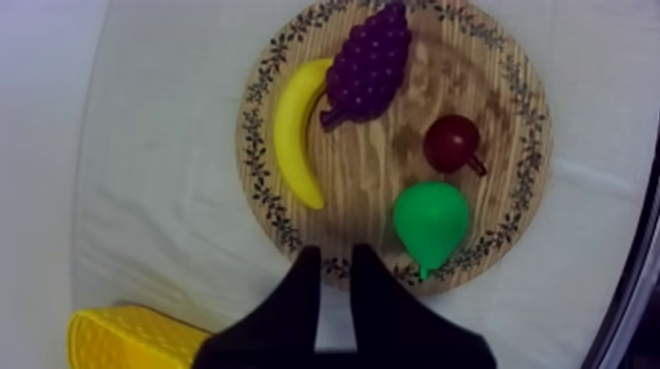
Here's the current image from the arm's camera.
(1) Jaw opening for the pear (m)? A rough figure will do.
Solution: 0.07
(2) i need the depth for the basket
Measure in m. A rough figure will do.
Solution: 0.36
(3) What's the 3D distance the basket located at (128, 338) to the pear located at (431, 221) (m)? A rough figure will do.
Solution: 0.35
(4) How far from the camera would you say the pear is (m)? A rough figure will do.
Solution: 0.33
